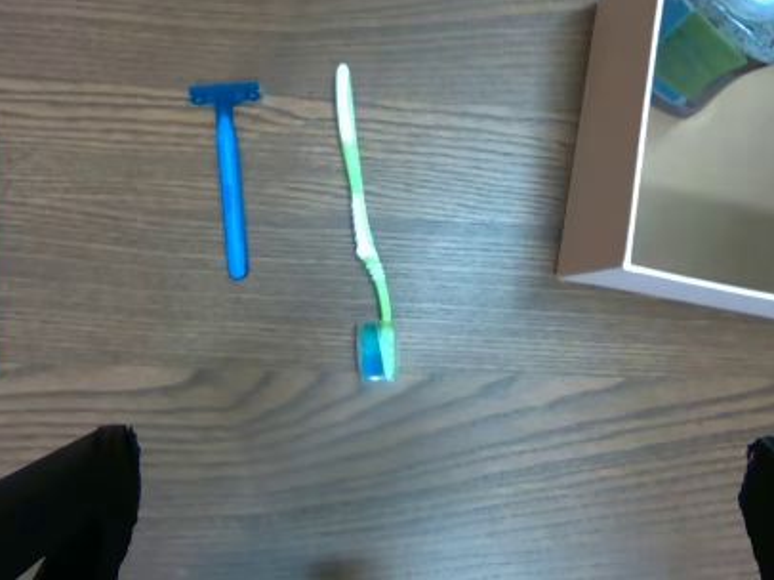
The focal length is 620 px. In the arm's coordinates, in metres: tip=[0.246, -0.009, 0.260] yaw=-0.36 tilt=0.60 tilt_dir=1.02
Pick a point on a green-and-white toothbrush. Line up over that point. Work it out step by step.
Green-and-white toothbrush: at (376, 332)
Going straight down, the gripper lands at: (382, 355)
Gap right in the picture: about -0.003 m
Gap up in the picture: about 0.013 m
Picture right, in the arm's axes = (cos(yaw), sin(yaw)) = (cos(-0.36), sin(-0.36)) = (0.936, -0.352)
Picture up, in the arm's axes = (-sin(yaw), cos(yaw)) = (0.352, 0.936)
Move = gap right * picture right + gap up * picture up = -0.003 * (0.936, -0.352) + 0.013 * (0.352, 0.936) = (0.002, 0.013) m
New position = tip + move = (0.246, -0.009) + (0.002, 0.013) = (0.248, 0.004) m
Distance to move = sqrt(0.002^2 + 0.013^2) = 0.013 m
Already lined up (within 0.02 m)? 0.013 < 0.02, so yes
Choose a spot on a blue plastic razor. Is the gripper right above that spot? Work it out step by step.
Blue plastic razor: at (227, 94)
Going straight down, the gripper lands at: (382, 355)
Gap right in the picture: about -0.093 m
Gap up in the picture: about 0.150 m
Picture right, in the arm's axes = (cos(yaw), sin(yaw)) = (cos(-0.36), sin(-0.36)) = (0.936, -0.352)
Picture up, in the arm's axes = (-sin(yaw), cos(yaw)) = (0.352, 0.936)
Move = gap right * picture right + gap up * picture up = -0.093 * (0.936, -0.352) + 0.150 * (0.352, 0.936) = (-0.034, 0.173) m
New position = tip + move = (0.246, -0.009) + (-0.034, 0.173) = (0.212, 0.164) m
Distance to move = sqrt((-0.034)^2 + 0.173^2) = 0.176 m
Lined up (within 0.02 m)? 0.176 >= 0.02, so no
